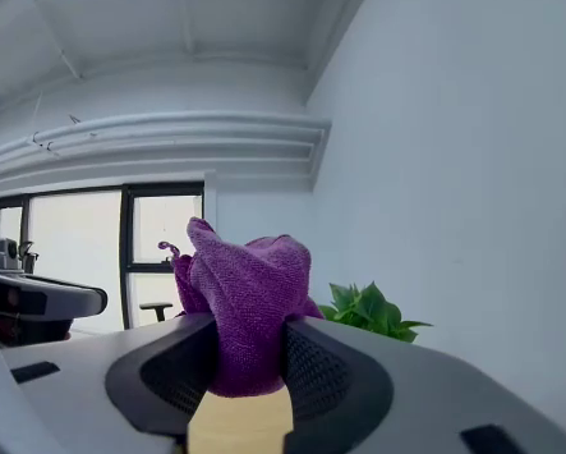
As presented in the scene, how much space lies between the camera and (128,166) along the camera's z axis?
1.508 metres

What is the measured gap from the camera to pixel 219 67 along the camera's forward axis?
1684 mm

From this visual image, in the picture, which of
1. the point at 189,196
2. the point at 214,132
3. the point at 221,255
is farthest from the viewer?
the point at 189,196

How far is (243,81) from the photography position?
1.743 m

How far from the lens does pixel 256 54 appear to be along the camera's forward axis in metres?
1.810

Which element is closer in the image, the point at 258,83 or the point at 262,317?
the point at 262,317

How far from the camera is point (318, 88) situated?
1586 mm

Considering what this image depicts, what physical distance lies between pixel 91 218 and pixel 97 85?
1.582m

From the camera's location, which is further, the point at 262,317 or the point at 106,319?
the point at 106,319

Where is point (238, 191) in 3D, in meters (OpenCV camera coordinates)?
(-0.424, -0.345, 1.790)

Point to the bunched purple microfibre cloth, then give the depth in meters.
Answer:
(242, 279), 0.087 meters

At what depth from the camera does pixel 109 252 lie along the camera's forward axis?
5.219ft

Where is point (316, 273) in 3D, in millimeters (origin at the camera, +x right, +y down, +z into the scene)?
(333, 454, 1899)

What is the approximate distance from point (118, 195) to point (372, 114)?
8.174 feet

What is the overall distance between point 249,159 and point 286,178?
0.423m

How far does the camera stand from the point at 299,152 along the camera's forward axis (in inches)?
76.29

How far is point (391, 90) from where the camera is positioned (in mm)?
834

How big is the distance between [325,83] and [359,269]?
60.52 inches
